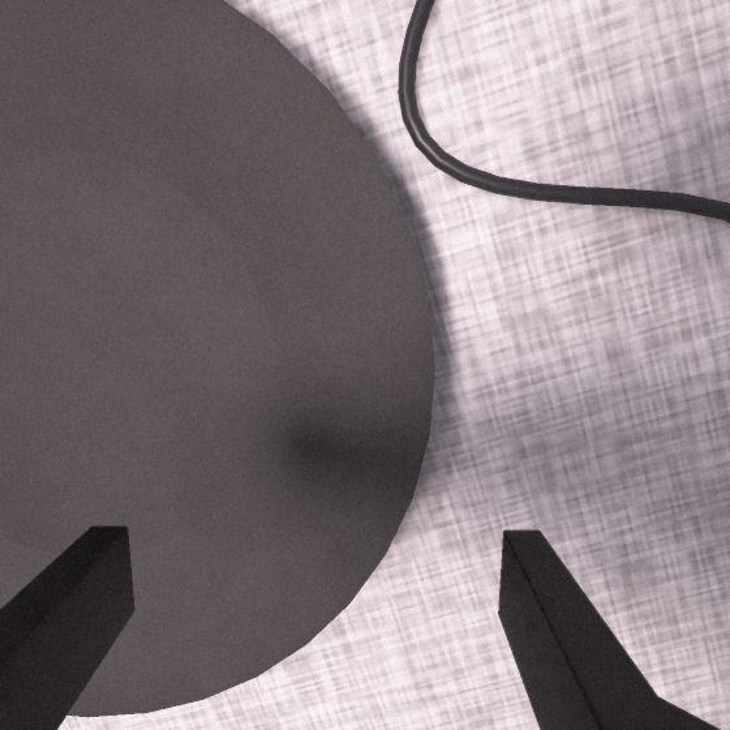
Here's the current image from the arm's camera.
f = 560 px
### my fingertips and the plate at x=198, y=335: how far apart? (Unit: cm) Leave out the unit.
10.3

### How far does the camera sit from the surface at x=712, y=343? (Unit: cm) Leave out the unit.
18.7

### How far to the side of the end effector does the surface at x=347, y=447 lie? (Unit: cm) Leave out the unit. Positive means left.
-0.4

